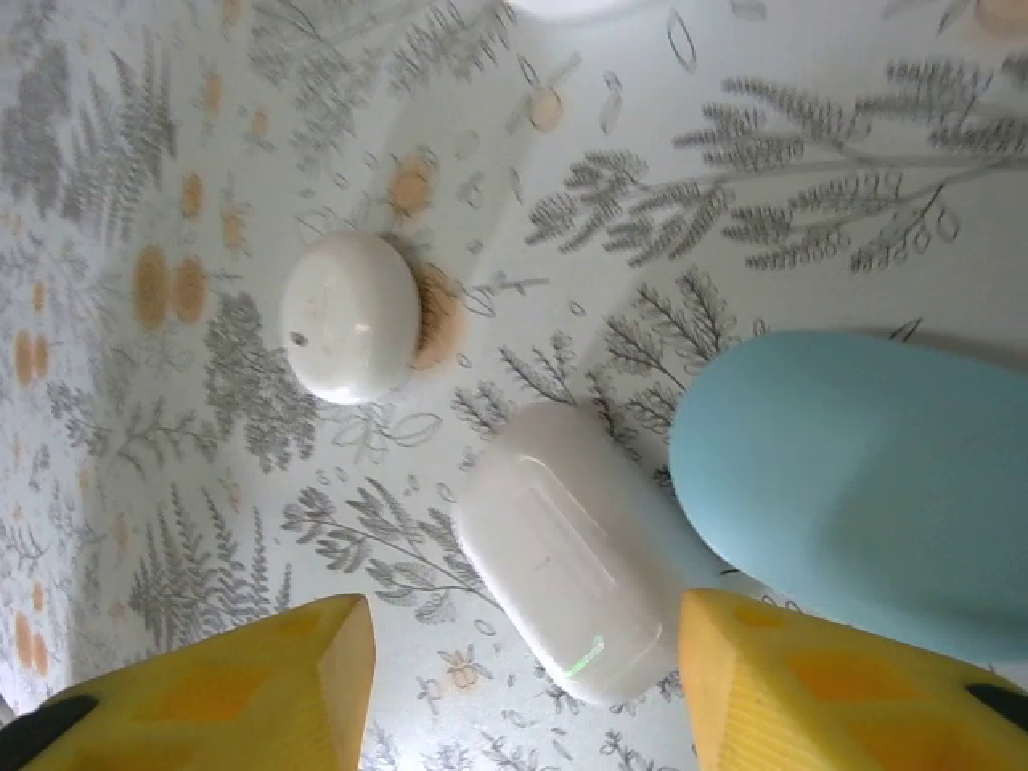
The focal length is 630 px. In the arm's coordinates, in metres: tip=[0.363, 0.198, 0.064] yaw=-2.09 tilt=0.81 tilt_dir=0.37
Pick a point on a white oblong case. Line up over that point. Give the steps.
White oblong case: at (561, 554)
Spot straight below the gripper: (624, 580)
Gap right in the image ≈ -0.013 m
Gap up in the image ≈ 0.003 m
Image right, in the arm's axes = (cos(yaw), sin(yaw)) = (cos(-2.09), sin(-2.09)) = (-0.496, -0.868)
Image up, in the arm's axes = (-sin(yaw), cos(yaw)) = (0.868, -0.496)
Move = gap right · image right + gap up · image up = -0.013 · (-0.496, -0.868) + 0.003 · (0.868, -0.496) = (0.009, 0.010) m
Target = tip + move = (0.363, 0.198) + (0.009, 0.010) = (0.372, 0.208) m
Distance to move = √(0.009² + 0.010²) = 0.013 m
Lined up to begin with (within 0.02 m)? 0.013 < 0.02, so yes
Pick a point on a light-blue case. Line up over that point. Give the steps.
Light-blue case: at (868, 482)
Spot straight below the gripper: (624, 580)
Gap right in the image ≈ 0.041 m
Gap up in the image ≈ 0.020 m
Image right, in the arm's axes = (cos(yaw), sin(yaw)) = (cos(-2.09), sin(-2.09)) = (-0.496, -0.868)
Image up, in the arm's axes = (-sin(yaw), cos(yaw)) = (0.868, -0.496)
Move = gap right · image right + gap up · image up = 0.041 · (-0.496, -0.868) + 0.020 · (0.868, -0.496) = (-0.003, -0.046) m
Target = tip + move = (0.363, 0.198) + (-0.003, -0.046) = (0.360, 0.152) m
Distance to move = √((-0.003)² + (-0.046)²) = 0.046 m
Lined up to begin with (within 0.02 m)? 0.046 ≥ 0.02, so no
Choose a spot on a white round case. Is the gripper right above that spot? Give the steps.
White round case: at (350, 315)
Spot straight below the gripper: (624, 580)
Gap right in the image ≈ -0.078 m
Gap up in the image ≈ 0.057 m
Image right, in the arm's axes = (cos(yaw), sin(yaw)) = (cos(-2.09), sin(-2.09)) = (-0.496, -0.868)
Image up, in the arm's axes = (-sin(yaw), cos(yaw)) = (0.868, -0.496)
Move = gap right · image right + gap up · image up = -0.078 · (-0.496, -0.868) + 0.057 · (0.868, -0.496) = (0.088, 0.039) m
Target = tip + move = (0.363, 0.198) + (0.088, 0.039) = (0.451, 0.237) m
Distance to move = √(0.088² + 0.039²) = 0.096 m
Lined up (within 0.02 m)? 0.096 ≥ 0.02, so no
